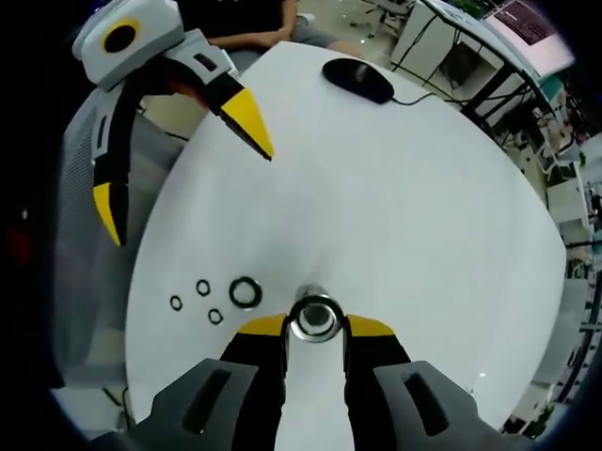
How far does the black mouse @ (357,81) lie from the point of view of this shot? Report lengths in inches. approx. 8.5 in
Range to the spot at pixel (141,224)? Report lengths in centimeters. approx. 20.4 cm
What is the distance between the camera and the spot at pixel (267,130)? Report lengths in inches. approx. 8.6 in
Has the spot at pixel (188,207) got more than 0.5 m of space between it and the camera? nope
